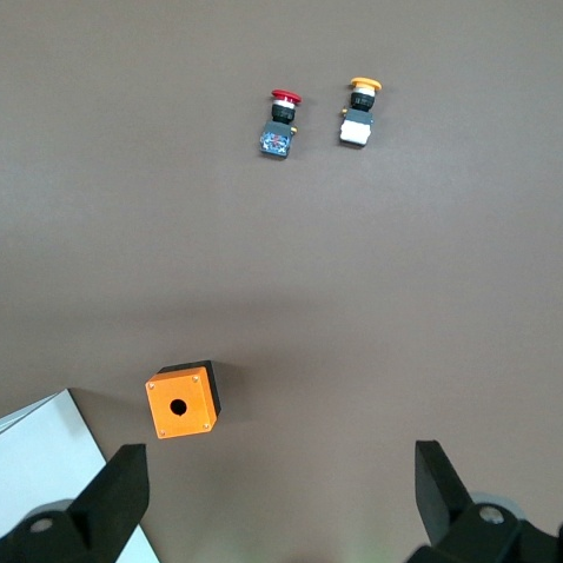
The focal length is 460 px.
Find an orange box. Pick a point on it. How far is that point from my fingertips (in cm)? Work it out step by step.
Where the fingertips would meet: at (281, 450), depth: about 16.4 cm
Orange box: at (184, 399), depth: about 58.2 cm
Forward = object depth - fingertip depth = 58.2 - 16.4 = 41.8 cm
Right of the fingertips: about -15.2 cm
Down from the fingertips: about 8.8 cm
Total distance = sqrt(forward^2 + right^2 + down^2) = sqrt(41.8^2 + (-15.2)^2 + 8.8^2) = 45.3 cm
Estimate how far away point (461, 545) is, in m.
0.094
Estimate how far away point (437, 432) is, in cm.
64.9
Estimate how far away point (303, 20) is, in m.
0.571
